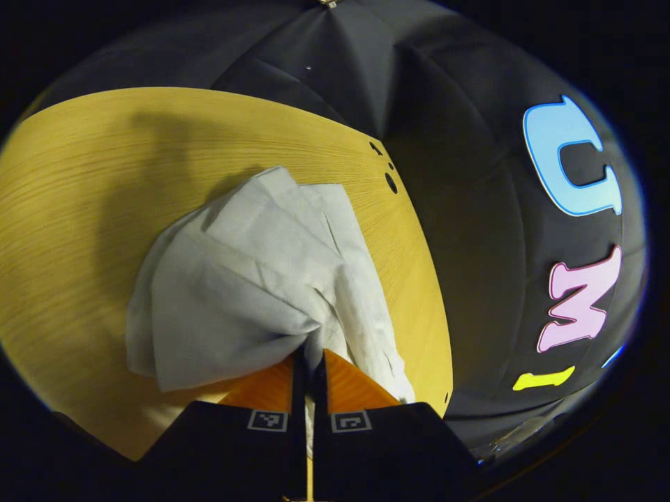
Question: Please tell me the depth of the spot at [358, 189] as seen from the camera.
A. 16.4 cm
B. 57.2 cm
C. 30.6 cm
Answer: C.

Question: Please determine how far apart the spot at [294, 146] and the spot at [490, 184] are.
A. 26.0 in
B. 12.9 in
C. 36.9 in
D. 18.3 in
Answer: D.

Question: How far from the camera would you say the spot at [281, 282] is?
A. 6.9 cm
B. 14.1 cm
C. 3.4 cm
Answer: B.

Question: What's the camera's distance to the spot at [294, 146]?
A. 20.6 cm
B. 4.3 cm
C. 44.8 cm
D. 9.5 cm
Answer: A.

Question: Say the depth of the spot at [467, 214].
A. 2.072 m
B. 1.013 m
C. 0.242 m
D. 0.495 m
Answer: D.

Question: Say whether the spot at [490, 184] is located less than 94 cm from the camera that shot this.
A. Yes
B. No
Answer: A.

